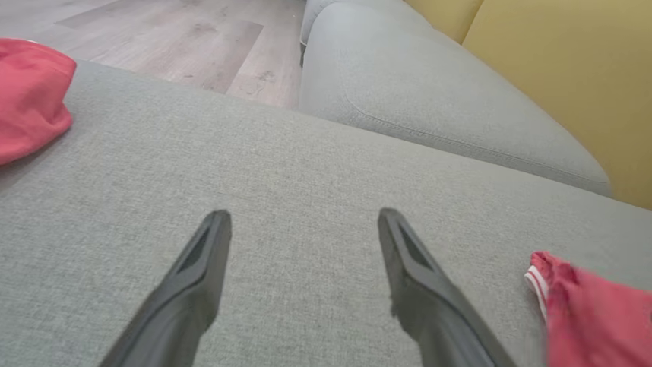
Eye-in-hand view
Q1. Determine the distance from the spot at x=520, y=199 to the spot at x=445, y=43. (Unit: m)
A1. 0.968 metres.

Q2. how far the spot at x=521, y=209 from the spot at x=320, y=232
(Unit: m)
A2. 0.223 metres.

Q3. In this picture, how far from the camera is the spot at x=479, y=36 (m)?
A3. 1.467 metres.

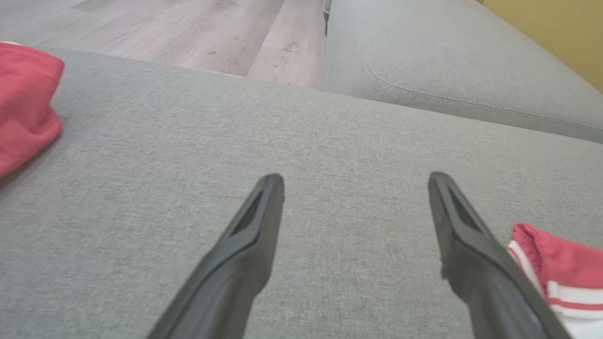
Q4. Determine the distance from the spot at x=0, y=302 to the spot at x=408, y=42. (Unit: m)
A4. 0.654 metres.

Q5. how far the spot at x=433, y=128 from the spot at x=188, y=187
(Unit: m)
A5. 0.245 metres.

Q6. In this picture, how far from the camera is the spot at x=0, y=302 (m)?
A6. 0.177 metres.

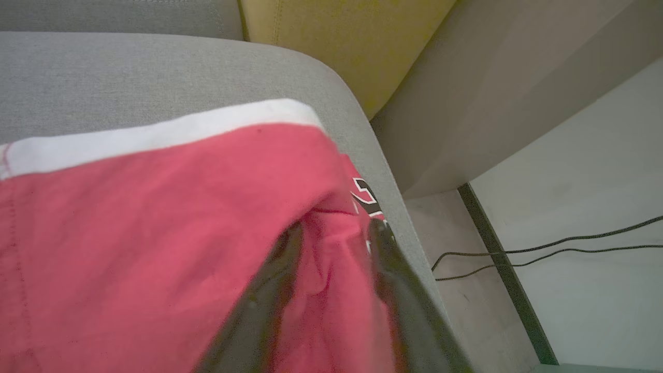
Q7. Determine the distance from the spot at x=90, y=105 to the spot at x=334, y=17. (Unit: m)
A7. 0.310 metres.

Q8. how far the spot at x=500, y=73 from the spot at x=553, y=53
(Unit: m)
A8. 0.069 metres.

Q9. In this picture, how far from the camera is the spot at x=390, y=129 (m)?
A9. 0.613 metres.

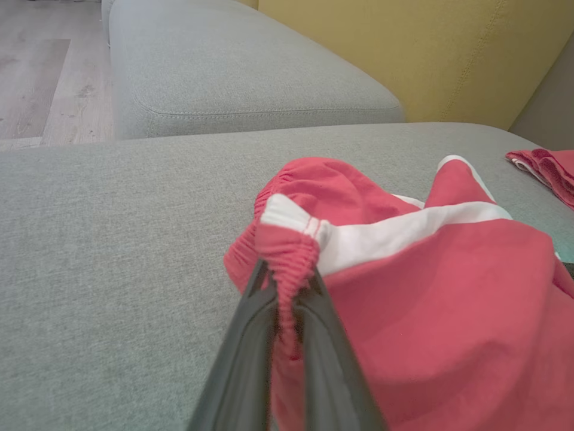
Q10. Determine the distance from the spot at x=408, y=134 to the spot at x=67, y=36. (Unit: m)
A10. 2.228 metres.

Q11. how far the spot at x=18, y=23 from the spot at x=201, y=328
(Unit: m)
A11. 2.746 metres.

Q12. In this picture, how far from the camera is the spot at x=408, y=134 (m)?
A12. 0.399 metres.

